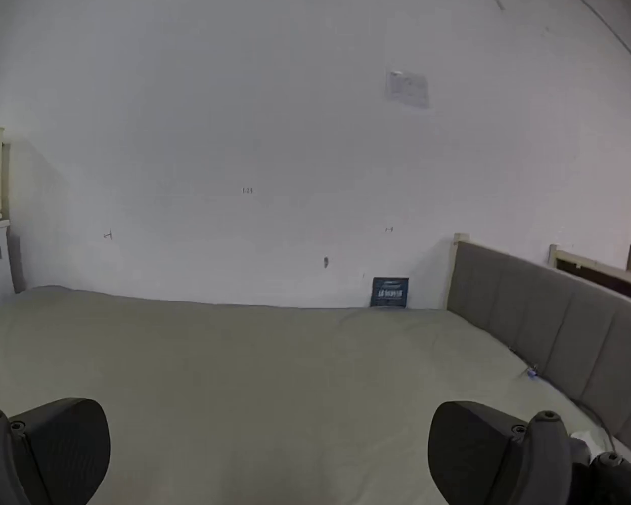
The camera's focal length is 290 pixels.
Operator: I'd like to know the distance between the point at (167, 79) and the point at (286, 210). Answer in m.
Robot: 0.768
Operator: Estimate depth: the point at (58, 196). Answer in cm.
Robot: 95.5
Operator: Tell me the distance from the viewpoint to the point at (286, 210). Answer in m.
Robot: 1.144
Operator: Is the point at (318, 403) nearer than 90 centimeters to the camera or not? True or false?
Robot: true
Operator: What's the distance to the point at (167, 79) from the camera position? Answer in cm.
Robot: 95.6
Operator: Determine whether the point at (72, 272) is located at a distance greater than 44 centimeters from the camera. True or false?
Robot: true
